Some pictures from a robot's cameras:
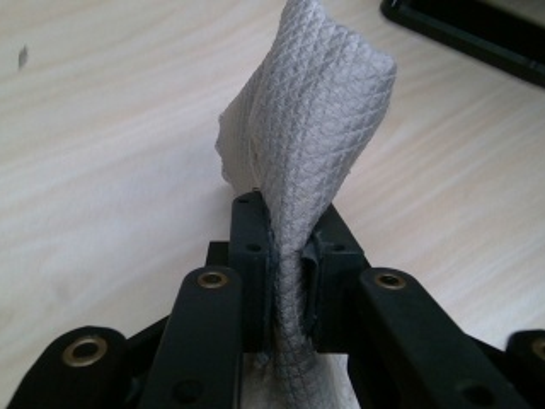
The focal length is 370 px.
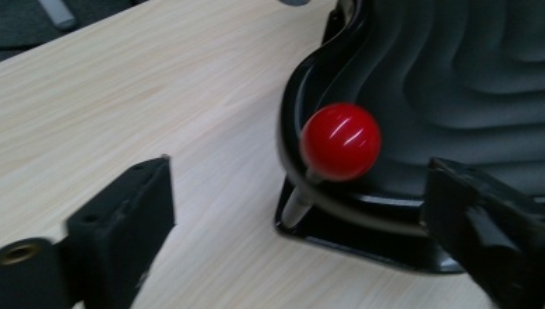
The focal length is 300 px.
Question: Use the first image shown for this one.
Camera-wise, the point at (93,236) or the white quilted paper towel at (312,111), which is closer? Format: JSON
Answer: {"estimate": "white quilted paper towel at (312,111)"}

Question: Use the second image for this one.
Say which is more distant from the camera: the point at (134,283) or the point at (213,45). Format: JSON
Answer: {"estimate": "point at (213,45)"}

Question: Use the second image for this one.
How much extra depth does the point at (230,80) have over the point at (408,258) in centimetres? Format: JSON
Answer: {"estimate_cm": 7.3}

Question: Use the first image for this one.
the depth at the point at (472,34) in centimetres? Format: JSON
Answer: {"estimate_cm": 25.1}

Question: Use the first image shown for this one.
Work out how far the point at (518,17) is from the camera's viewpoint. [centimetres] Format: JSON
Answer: {"estimate_cm": 26.0}

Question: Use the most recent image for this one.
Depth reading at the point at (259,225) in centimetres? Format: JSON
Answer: {"estimate_cm": 24.5}

